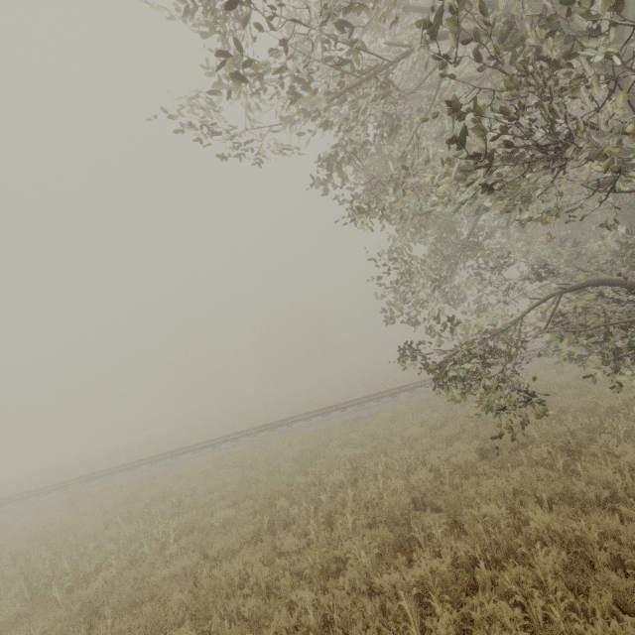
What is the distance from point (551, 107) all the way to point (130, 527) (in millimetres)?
14215

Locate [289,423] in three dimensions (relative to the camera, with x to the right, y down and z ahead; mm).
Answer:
(-1680, 6277, 18859)

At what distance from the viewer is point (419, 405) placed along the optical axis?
52.2 ft

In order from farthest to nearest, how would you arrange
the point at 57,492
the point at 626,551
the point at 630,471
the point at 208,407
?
1. the point at 208,407
2. the point at 57,492
3. the point at 630,471
4. the point at 626,551

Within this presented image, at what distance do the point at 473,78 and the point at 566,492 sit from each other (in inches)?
357

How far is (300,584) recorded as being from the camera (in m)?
5.79

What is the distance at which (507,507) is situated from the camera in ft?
19.6

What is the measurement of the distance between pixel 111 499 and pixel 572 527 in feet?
52.6

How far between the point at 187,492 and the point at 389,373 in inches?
1006

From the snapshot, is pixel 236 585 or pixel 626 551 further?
pixel 236 585

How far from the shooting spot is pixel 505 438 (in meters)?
8.88

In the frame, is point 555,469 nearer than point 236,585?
No

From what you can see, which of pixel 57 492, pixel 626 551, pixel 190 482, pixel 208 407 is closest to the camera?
pixel 626 551

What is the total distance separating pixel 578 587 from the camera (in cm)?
443

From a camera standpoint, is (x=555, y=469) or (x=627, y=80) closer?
(x=627, y=80)

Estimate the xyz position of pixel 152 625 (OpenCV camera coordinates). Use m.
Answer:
(-2.80, 5.22, 5.38)

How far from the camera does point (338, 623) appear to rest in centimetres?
472
